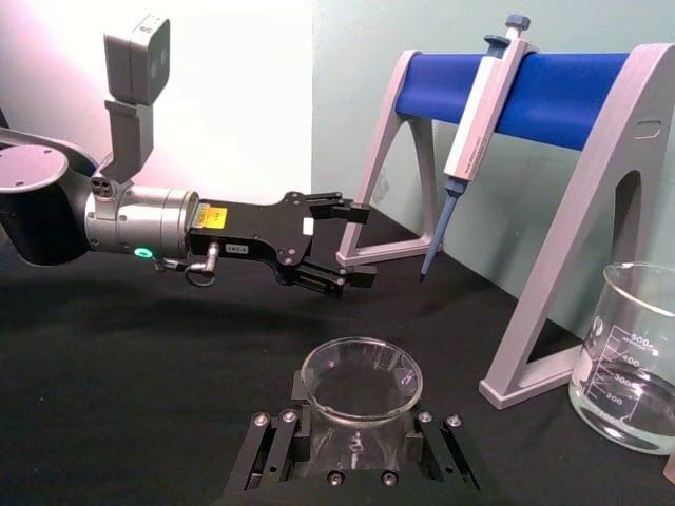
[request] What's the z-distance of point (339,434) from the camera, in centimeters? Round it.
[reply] 13
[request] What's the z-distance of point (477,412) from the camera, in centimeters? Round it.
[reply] 33
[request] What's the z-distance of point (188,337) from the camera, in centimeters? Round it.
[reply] 40
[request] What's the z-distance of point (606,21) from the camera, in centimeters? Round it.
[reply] 37
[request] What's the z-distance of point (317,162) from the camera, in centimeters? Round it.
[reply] 104
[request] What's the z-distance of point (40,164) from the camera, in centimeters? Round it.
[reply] 30
